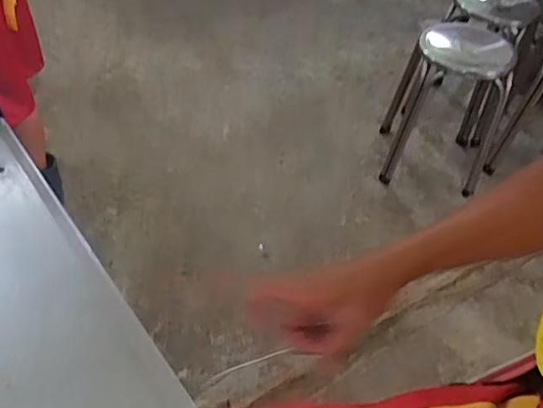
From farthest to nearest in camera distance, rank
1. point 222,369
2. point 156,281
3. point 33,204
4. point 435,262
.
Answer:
point 156,281, point 222,369, point 33,204, point 435,262

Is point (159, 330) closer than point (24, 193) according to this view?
No

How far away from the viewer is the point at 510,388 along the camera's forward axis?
512mm

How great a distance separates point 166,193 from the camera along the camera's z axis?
1849 millimetres

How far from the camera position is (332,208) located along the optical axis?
6.056 ft

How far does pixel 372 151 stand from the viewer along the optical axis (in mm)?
2146

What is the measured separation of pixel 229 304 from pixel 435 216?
0.761 meters

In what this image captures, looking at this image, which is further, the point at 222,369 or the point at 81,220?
the point at 81,220

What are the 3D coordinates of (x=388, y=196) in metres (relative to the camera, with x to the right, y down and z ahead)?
(0.389, -0.025, 1.879)

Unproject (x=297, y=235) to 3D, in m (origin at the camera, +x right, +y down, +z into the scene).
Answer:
(0.080, 0.101, 1.755)

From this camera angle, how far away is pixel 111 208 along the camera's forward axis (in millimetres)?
1765

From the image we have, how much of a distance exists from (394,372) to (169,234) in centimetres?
77.6

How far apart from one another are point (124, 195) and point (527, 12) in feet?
4.633

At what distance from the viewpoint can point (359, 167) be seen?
6.551 feet

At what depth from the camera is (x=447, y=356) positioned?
60.07 inches

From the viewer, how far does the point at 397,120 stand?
6.740 feet

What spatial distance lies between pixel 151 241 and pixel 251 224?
13.01 inches

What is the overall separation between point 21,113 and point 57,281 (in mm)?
989

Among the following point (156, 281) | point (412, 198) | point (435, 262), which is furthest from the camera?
point (412, 198)

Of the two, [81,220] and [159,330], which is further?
[81,220]

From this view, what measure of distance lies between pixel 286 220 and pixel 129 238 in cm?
50.8

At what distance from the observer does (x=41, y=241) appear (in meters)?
0.642

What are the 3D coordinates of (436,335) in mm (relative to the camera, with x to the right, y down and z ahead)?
(448, 359, 1543)
